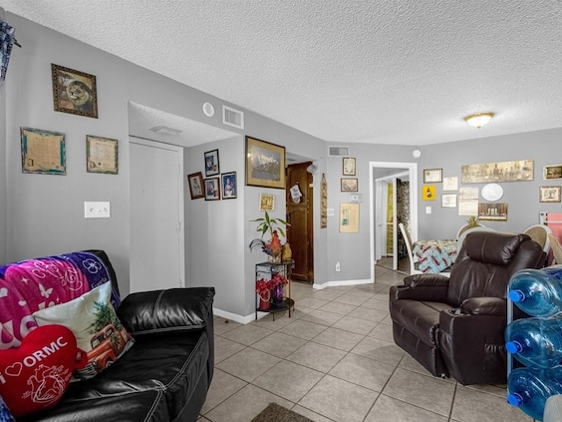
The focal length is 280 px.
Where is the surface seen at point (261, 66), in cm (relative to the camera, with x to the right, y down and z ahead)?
(-16, -121, 239)

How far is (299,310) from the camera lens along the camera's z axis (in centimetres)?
370

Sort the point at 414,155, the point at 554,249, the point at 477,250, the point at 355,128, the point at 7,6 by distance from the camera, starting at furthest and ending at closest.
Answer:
the point at 414,155, the point at 355,128, the point at 554,249, the point at 477,250, the point at 7,6

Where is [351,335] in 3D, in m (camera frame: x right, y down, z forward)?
(0.73, 1.29, 2.92)

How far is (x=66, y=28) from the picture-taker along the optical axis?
77.1 inches

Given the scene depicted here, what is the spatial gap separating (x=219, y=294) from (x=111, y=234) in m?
1.69

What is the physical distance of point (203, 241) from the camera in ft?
12.2

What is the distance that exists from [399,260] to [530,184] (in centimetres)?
341

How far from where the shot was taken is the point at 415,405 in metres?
1.84

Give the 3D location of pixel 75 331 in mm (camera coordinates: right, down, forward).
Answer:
(-977, 574, 1373)

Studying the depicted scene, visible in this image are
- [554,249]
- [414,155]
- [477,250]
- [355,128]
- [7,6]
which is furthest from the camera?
[414,155]

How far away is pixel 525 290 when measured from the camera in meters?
1.66

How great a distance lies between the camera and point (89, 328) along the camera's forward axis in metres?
1.42

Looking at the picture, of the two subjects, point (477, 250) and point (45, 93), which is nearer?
point (45, 93)

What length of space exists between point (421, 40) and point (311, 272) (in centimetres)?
382

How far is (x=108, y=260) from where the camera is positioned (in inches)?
77.1

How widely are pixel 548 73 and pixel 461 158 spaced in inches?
100

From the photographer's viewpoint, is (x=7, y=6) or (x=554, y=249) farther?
(x=554, y=249)

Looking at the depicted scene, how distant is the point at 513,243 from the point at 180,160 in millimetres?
3698

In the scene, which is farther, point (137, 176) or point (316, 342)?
point (137, 176)

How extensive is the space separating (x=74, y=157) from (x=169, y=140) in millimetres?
1561

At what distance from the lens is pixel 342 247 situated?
4.95 m

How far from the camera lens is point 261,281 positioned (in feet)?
11.2
